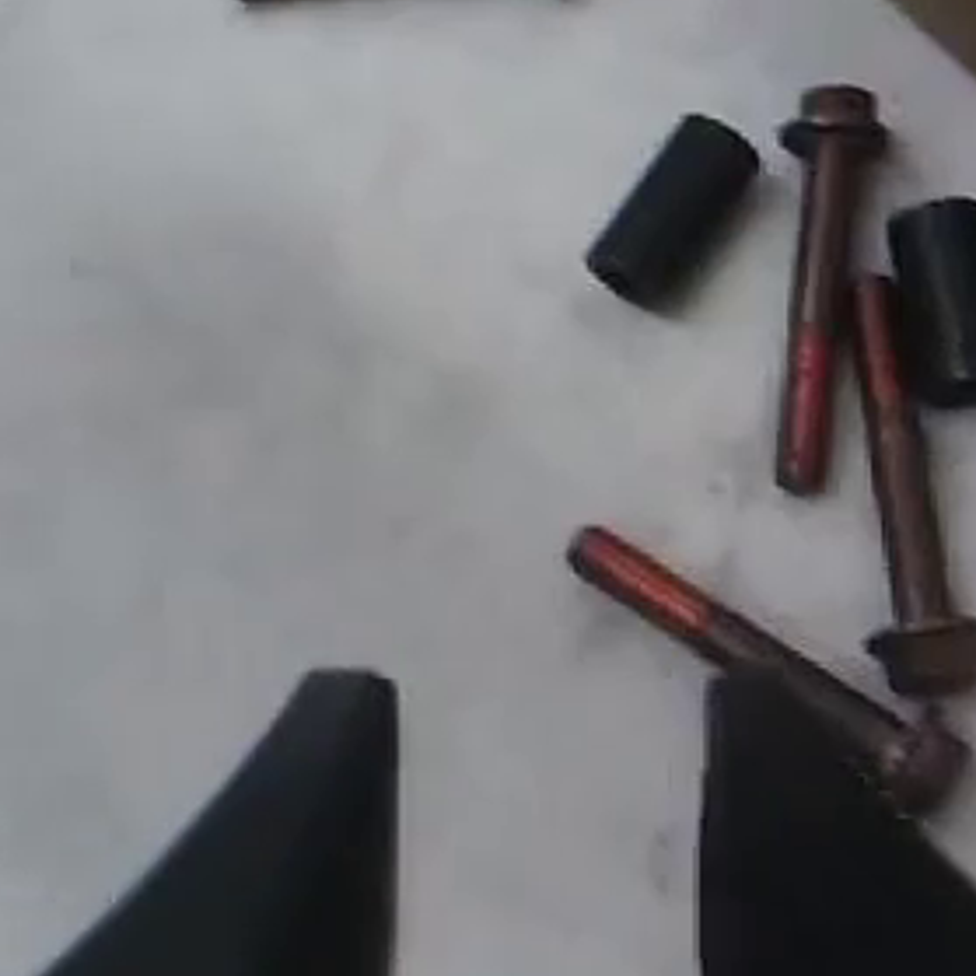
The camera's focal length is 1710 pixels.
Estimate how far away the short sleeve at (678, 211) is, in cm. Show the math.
Actual size ≈ 3.6 cm
Edges: (620, 294), (736, 132)
Size in the image = √((736 − 620)² + (294 − 132)²) = 199 px
Depth = focal length × actual size / size in the image = 1710 × 3.6 / 199 = 30.9 cm
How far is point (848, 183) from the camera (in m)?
0.31
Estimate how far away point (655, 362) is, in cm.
31.1
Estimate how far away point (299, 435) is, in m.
0.32
